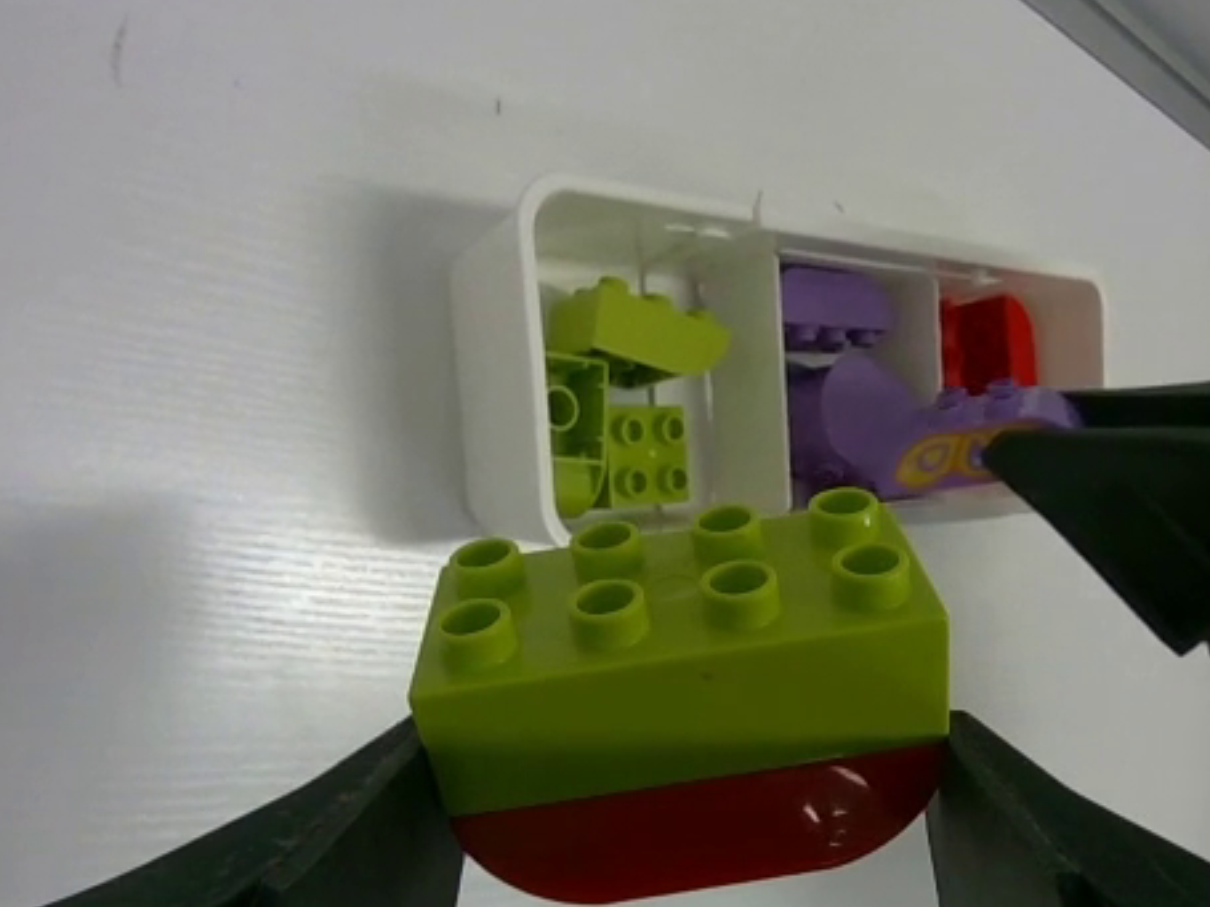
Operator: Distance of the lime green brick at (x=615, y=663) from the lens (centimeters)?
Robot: 12.1
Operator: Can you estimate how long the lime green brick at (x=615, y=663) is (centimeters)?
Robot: 6.3
